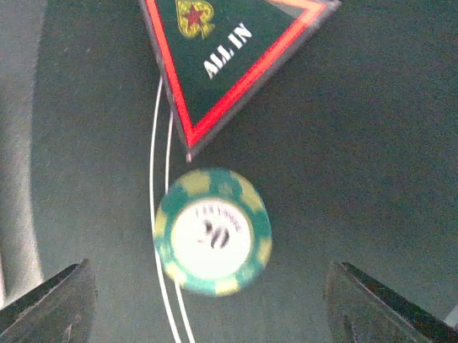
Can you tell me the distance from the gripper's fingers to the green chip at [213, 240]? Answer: approximately 0.7 in
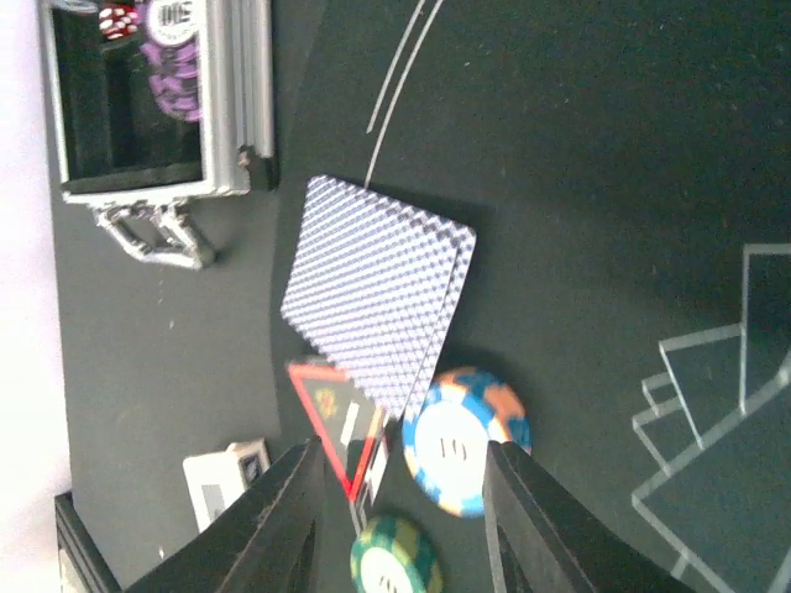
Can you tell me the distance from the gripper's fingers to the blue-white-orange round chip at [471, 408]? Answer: approximately 2.0 in
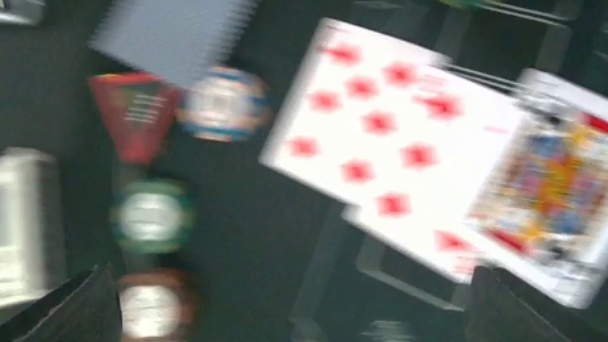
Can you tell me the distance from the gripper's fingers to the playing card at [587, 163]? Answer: approximately 7.0 in
